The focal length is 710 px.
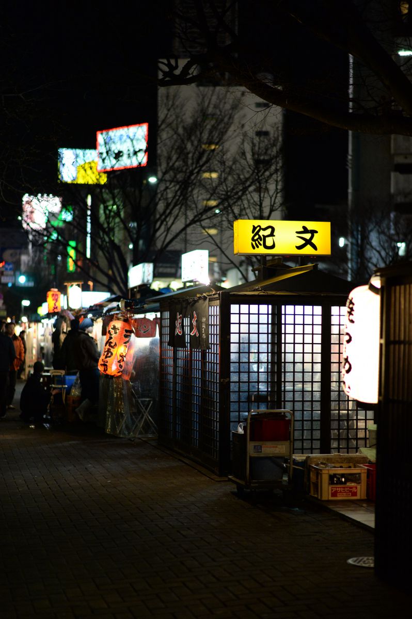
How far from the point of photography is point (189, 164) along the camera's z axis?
28.6m

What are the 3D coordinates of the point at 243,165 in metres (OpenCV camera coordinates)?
(1.71, -6.51, 31.83)

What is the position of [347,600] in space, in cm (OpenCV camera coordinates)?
(114, 235, 571)

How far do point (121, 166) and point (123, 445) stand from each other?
15903mm

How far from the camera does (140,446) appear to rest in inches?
570

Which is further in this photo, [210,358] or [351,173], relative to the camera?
[351,173]

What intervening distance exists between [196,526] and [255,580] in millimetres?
2027

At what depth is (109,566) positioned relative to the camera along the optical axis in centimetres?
662

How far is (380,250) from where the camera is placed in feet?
143

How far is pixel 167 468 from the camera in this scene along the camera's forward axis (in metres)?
11.9

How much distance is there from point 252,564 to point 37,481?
16.6 ft

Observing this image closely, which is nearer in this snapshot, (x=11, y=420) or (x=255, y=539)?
(x=255, y=539)

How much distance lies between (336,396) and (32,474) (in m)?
5.06

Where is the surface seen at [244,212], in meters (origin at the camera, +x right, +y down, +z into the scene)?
(1.86, -4.65, 33.75)

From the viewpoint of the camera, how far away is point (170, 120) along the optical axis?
28891mm

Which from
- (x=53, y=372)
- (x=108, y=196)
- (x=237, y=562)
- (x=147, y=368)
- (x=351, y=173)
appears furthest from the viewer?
(x=351, y=173)

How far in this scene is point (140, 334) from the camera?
15.3 m

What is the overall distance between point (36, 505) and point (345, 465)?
421 cm

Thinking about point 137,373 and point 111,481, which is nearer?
point 111,481

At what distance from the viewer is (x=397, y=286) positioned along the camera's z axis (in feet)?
20.6

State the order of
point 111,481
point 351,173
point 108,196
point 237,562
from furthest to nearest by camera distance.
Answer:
point 351,173, point 108,196, point 111,481, point 237,562

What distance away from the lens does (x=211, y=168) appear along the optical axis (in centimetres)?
3070

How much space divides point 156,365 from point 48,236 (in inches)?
538
